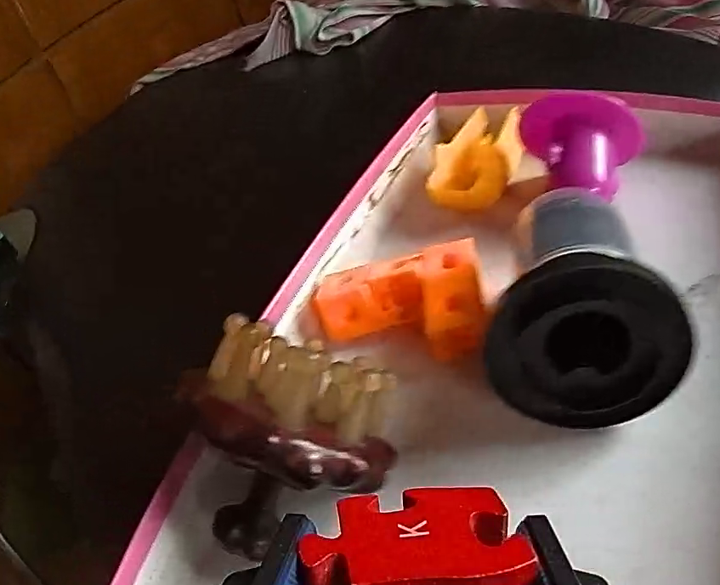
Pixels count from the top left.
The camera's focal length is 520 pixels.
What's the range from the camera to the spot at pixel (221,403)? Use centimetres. 12.9 centimetres
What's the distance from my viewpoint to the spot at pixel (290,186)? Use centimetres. 32.7 centimetres
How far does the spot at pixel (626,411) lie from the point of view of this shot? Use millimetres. 134 millimetres
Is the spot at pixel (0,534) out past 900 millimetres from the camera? No
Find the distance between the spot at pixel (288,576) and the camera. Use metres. 0.089 metres
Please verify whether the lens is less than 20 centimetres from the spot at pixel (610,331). Yes
